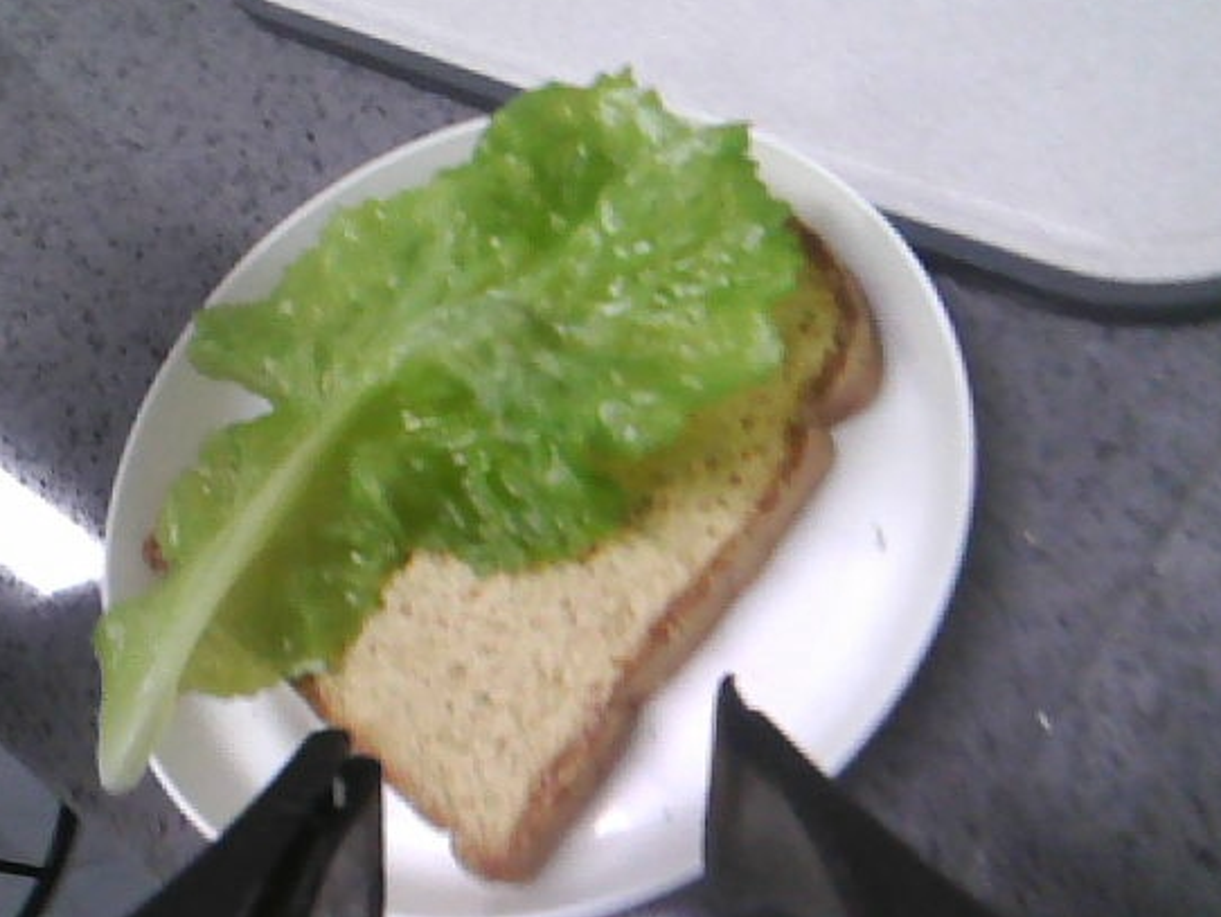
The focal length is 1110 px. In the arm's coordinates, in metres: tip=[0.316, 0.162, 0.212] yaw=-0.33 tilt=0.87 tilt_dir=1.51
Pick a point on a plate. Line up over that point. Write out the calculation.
Plate: at (825, 638)
Going straight down, the gripper lands at: (691, 896)
Error right in the picture ≈ 0.027 m
Error up in the picture ≈ 0.044 m
Picture right, in the arm's axes = (cos(yaw), sin(yaw)) = (cos(-0.33), sin(-0.33)) = (0.946, -0.324)
Picture up, in the arm's axes = (-sin(yaw), cos(yaw)) = (0.324, 0.946)
Move = error right × picture right + error up × picture up = 0.027 × (0.946, -0.324) + 0.044 × (0.324, 0.946) = (0.040, 0.033) m
Goal = tip + move = (0.316, 0.162) + (0.040, 0.033) = (0.356, 0.195) m
Distance to move = √(0.040² + 0.033²) = 0.052 m
Lined up to begin with (within 0.02 m)? 0.052 ≥ 0.02, so no
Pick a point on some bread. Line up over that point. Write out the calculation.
Bread: at (494, 688)
Going straight down, the gripper lands at: (691, 896)
Error right in the picture ≈ -0.032 m
Error up in the picture ≈ 0.038 m
Picture right, in the arm's axes = (cos(yaw), sin(yaw)) = (cos(-0.33), sin(-0.33)) = (0.946, -0.324)
Picture up, in the arm's axes = (-sin(yaw), cos(yaw)) = (0.324, 0.946)
Move = error right × picture right + error up × picture up = -0.032 × (0.946, -0.324) + 0.038 × (0.324, 0.946) = (-0.018, 0.046) m
Goal = tip + move = (0.316, 0.162) + (-0.018, 0.046) = (0.298, 0.208) m
Distance to move = √((-0.018)² + 0.046²) = 0.049 m
Lined up to begin with (within 0.02 m)? 0.049 ≥ 0.02, so no
